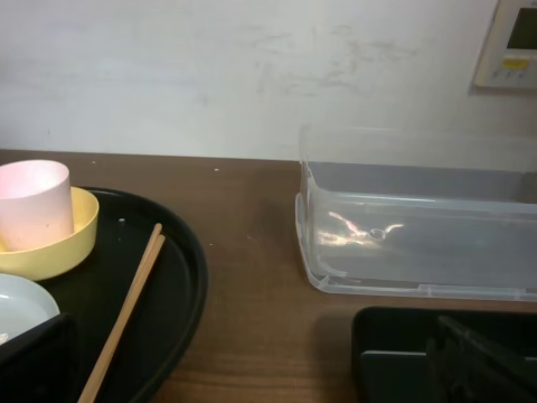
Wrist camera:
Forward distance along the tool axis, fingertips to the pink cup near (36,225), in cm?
Close to 21.4 cm.
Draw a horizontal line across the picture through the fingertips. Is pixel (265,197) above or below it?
Pixel (265,197) appears above the fingertips in the picture.
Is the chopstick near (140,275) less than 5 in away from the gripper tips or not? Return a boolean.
false
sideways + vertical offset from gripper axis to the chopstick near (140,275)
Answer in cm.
Shift 10.5 cm left and 13.1 cm down.
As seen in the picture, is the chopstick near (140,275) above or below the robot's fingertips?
The chopstick near (140,275) appears above the robot's fingertips in the picture.
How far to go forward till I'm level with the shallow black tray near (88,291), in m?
Approx. 0.196 m.
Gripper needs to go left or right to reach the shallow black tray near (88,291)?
Left, I think.
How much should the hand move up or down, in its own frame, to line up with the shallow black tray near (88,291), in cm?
Move 14.4 cm down.
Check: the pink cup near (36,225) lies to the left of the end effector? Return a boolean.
true
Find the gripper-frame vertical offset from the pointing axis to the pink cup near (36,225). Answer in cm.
It's 8.5 cm down.
